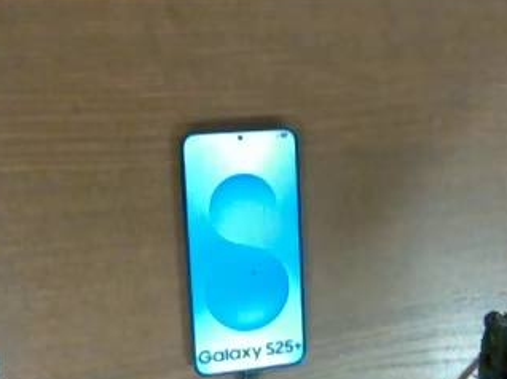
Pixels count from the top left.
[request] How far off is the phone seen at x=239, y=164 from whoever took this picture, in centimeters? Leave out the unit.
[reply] 32.6
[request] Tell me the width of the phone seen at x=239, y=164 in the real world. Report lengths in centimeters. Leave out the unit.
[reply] 7.3
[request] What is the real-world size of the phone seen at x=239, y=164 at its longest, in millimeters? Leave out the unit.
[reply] 154
